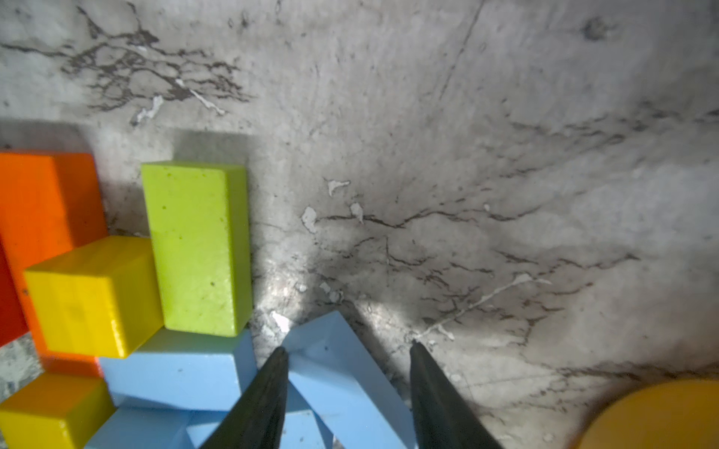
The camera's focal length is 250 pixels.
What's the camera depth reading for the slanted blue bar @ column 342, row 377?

3.6 inches

